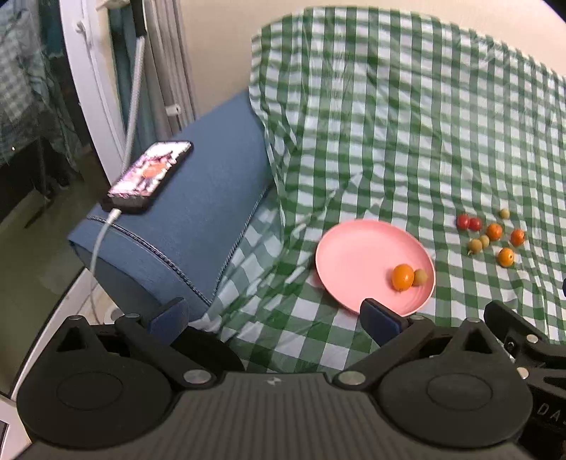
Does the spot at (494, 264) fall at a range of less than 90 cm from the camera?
Yes

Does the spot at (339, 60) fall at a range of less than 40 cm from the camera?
No

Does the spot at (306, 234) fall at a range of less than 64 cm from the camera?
Yes

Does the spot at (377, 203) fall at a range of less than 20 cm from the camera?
No

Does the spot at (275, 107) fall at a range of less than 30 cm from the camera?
No

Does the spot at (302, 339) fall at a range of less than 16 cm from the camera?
No

